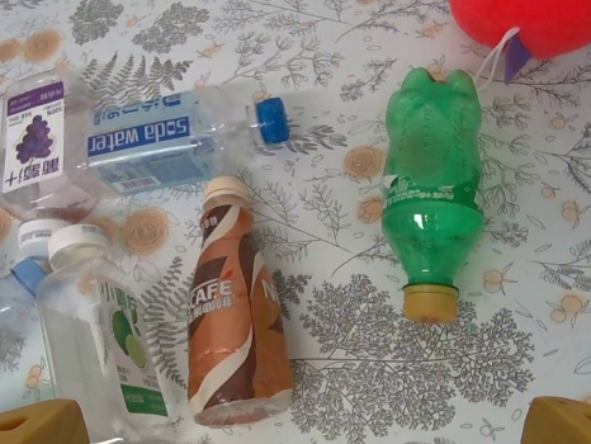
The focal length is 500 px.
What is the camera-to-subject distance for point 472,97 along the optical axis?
0.317 m

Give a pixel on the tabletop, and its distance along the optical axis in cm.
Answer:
[402,371], 30.6 cm

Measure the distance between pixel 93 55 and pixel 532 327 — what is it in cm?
44.1

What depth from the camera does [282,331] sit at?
0.989 ft

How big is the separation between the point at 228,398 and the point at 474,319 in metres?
0.159

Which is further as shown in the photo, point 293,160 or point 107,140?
point 293,160

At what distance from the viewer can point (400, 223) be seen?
0.960 feet

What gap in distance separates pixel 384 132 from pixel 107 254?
220 mm

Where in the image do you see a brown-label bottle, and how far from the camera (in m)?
[235,320], 0.281 m

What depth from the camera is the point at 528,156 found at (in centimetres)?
34.3

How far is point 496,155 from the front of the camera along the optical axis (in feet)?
1.144

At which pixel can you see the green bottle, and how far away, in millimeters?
(434, 185), 285 millimeters

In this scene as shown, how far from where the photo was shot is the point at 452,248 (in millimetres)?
285

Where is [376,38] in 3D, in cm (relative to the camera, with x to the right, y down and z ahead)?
(6.6, -14.9, 41.2)

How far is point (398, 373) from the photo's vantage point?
1.004 feet

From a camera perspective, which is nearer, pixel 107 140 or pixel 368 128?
pixel 107 140

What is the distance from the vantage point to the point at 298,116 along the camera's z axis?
15.72 inches

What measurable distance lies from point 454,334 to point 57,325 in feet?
0.804

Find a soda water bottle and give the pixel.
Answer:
(168, 133)

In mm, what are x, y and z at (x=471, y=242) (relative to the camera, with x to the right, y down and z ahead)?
(103, 12, 291)

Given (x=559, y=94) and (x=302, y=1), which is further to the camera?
(x=302, y=1)
